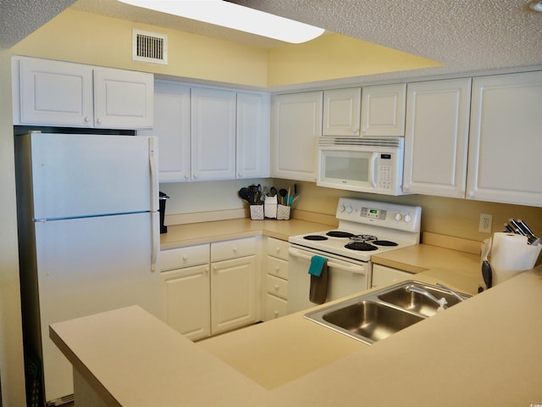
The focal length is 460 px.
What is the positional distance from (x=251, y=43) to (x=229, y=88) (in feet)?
1.29

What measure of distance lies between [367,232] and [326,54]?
136 cm

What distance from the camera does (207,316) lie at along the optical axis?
3.51 meters

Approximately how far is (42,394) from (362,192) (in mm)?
2626

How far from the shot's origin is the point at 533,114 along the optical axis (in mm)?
2500

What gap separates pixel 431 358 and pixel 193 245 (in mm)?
2318

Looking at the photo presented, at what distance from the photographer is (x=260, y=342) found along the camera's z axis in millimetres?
1663

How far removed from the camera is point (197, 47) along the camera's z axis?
3.32 meters

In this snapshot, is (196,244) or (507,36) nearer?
(507,36)

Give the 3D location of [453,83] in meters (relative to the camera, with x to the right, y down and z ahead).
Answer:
(1.10, -0.72, 2.80)

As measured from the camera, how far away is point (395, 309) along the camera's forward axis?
2080mm

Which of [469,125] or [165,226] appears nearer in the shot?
[469,125]

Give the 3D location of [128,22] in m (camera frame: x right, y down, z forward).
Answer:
(-0.91, -1.15, 2.96)

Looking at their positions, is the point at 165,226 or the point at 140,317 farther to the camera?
the point at 165,226

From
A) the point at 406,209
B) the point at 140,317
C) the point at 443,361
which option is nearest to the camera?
the point at 443,361

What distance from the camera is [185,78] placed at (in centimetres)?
333

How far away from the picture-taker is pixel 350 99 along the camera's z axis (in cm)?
340

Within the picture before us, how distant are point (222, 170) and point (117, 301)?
140cm

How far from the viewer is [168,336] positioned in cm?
137

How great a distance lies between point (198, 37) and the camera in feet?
10.9

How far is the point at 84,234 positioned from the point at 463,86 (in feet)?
7.83

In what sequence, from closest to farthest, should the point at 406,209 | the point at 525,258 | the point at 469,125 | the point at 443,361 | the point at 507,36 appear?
the point at 443,361 < the point at 507,36 < the point at 525,258 < the point at 469,125 < the point at 406,209

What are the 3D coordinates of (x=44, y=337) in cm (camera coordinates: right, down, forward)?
(-129, 76, 264)
